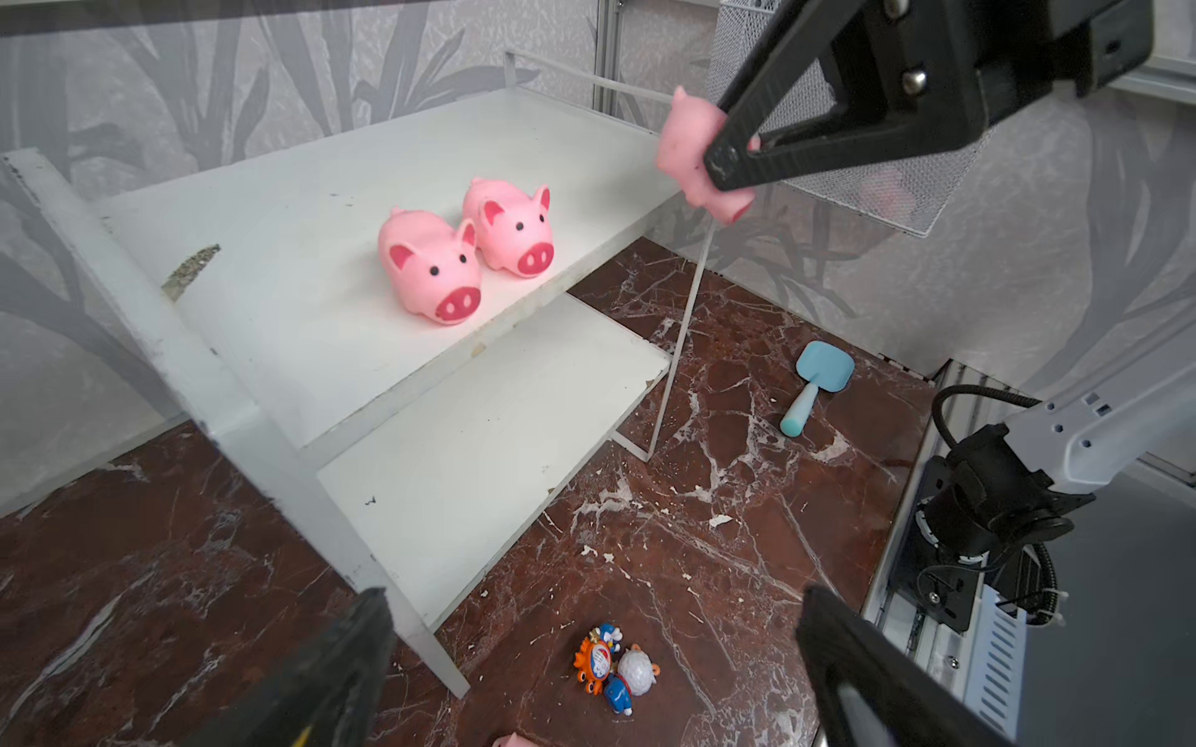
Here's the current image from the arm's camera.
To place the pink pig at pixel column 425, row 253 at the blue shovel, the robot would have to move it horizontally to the right in the image.
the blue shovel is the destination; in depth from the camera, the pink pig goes farther
